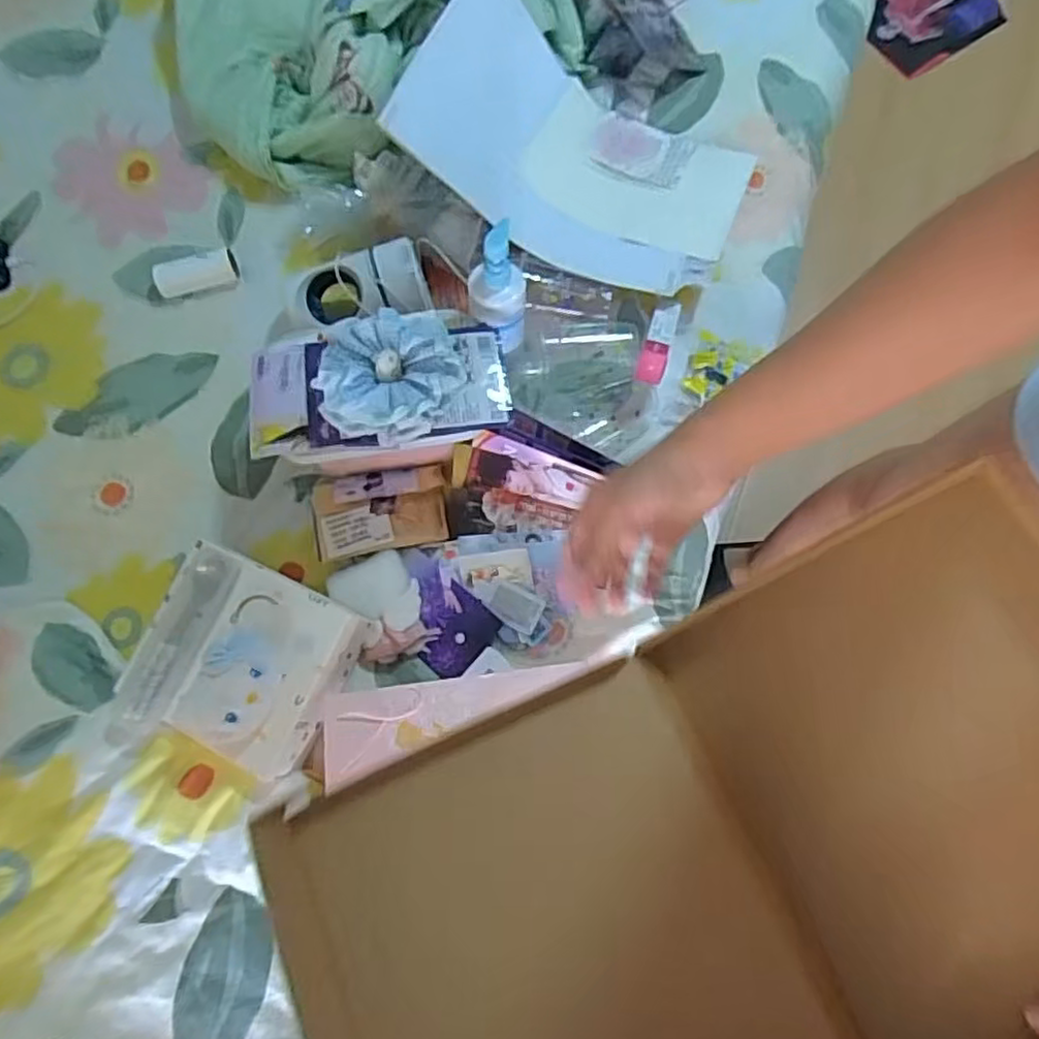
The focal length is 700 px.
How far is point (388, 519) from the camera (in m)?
0.840
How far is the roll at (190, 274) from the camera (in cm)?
94.2
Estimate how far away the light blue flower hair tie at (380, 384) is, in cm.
71.8
